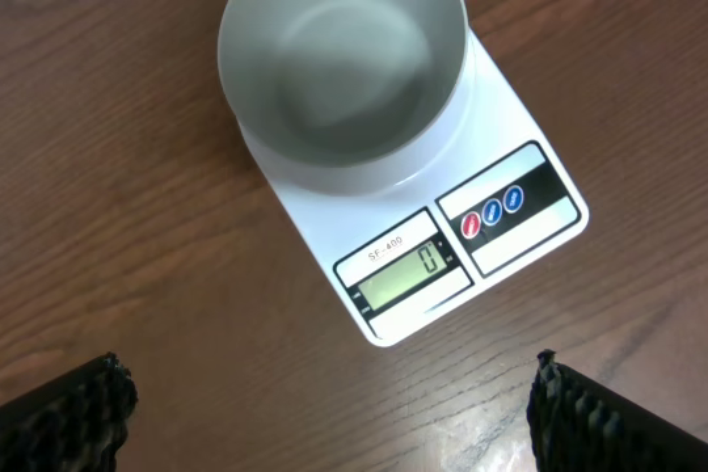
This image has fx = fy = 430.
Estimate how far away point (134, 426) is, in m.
0.30
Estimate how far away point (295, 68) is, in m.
0.25
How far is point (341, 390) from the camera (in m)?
0.28
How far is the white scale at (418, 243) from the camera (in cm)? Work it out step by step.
True span ≈ 15.0 cm
Edge pixels: (308, 244), (527, 112)
Apparent span = sqrt((527 - 308)^2 + (244 - 112)^2) = 256 px
Depth = focal length * true span / apparent span = 430 * 15.0 / 256 = 25.2 cm
